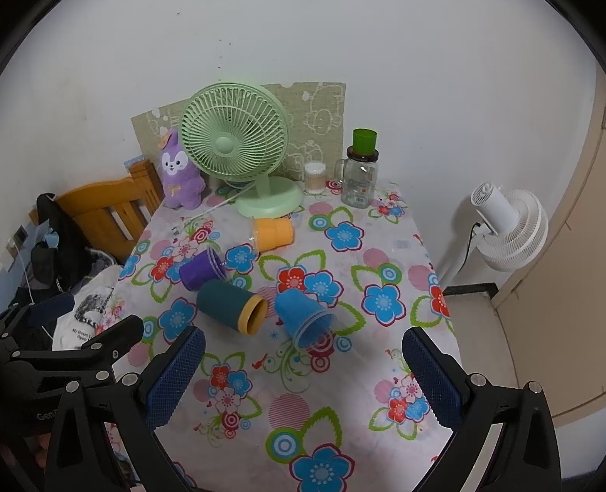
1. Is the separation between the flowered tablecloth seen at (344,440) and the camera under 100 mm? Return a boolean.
False
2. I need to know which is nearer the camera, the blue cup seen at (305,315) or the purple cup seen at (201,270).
Going with the blue cup.
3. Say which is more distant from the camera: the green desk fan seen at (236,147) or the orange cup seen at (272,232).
The orange cup is farther.
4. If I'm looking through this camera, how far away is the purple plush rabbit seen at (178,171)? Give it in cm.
Roughly 54.3 cm from the viewpoint.
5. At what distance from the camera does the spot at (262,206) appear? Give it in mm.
I'd estimate 564 mm.
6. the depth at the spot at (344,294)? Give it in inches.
About 16.1 in.
